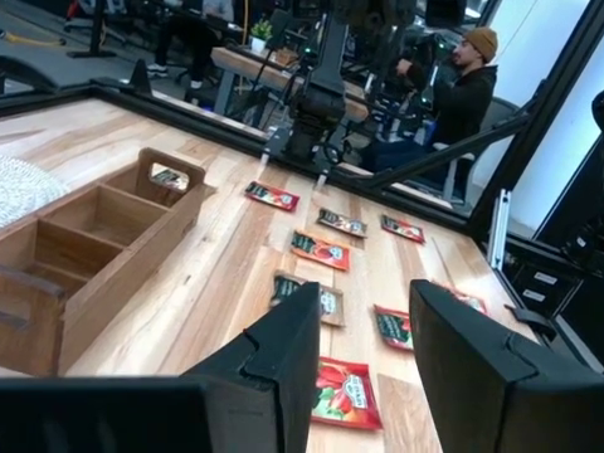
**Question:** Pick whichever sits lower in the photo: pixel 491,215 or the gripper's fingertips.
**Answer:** the gripper's fingertips

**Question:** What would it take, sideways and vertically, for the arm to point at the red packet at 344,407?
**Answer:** left 0.0 inches; down 6.7 inches

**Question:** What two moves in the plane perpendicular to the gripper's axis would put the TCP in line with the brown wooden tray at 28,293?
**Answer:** left 6.7 inches; down 1.9 inches

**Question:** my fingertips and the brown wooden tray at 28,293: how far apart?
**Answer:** about 7.8 inches

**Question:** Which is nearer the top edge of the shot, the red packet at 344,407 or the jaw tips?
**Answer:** the jaw tips

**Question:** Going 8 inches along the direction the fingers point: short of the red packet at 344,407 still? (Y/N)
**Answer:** N

